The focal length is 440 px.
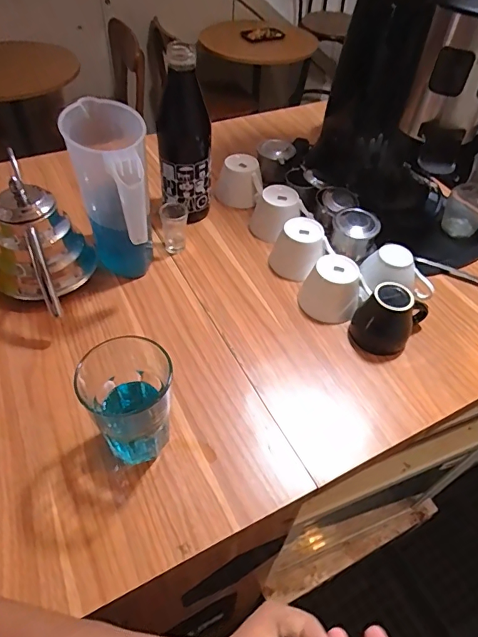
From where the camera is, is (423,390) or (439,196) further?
(439,196)

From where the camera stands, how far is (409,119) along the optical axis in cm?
67.8

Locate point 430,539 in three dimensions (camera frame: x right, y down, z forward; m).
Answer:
(0.601, 0.691, 1.384)

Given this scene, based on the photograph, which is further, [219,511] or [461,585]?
[461,585]

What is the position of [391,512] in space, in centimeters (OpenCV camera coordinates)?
(37.2, 47.5, 107.9)

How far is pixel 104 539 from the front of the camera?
0.426 m

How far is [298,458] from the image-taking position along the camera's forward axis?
500 millimetres

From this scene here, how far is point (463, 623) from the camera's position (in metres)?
1.255

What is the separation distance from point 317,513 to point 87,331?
1.405 feet

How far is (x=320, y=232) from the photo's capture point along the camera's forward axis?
669mm

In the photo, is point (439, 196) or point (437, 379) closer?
point (437, 379)

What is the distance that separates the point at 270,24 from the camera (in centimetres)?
224.5

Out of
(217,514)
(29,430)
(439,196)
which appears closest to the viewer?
(217,514)

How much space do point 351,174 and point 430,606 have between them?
1255 millimetres

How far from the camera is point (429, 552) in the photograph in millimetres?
1370

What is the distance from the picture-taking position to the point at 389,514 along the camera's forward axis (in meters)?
1.077

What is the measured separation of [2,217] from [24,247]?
0.044 metres

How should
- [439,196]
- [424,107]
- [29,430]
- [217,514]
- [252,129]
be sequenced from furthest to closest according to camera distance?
[252,129], [439,196], [424,107], [29,430], [217,514]

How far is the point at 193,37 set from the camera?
91.94 inches

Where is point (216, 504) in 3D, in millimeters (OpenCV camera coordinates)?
(-23, 193, 459)

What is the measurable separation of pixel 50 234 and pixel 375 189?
22.06 inches

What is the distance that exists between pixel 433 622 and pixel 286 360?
1177mm

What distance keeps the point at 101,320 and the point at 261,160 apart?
43.7 cm
